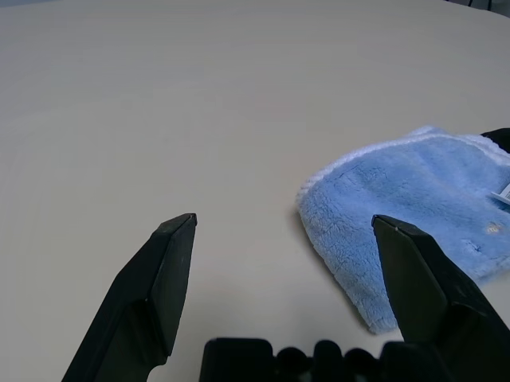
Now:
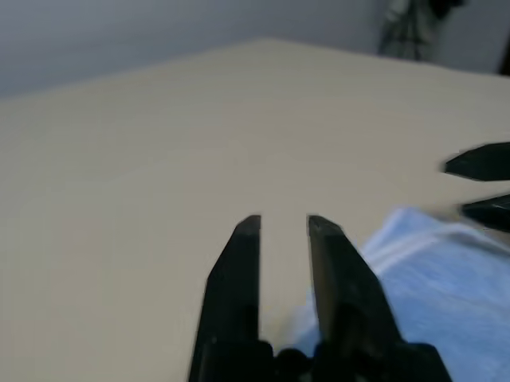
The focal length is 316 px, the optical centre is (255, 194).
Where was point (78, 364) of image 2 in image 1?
[141, 208]
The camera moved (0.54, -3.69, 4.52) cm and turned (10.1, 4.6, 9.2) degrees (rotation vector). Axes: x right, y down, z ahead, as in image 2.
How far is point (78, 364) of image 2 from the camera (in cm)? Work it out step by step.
Same point in image 1: (141, 208)
Lens distortion: small
Corrected for the turn = (141, 208) rotated by (-10.1, -4.6, -9.2) degrees = (116, 288)
Disparity in y = 288 - 364 = -76 px
Pixels from centre = 288 - 194 = 94 px
Depth = (focal length * move down - pixels from centre * move ahead) / disparity = (316 * (-3.69) - 94 * 4.52) / (-76) = (-1166.04 - 424.88) / (-76) = -1590.92 / (-76) = 20.9 cm
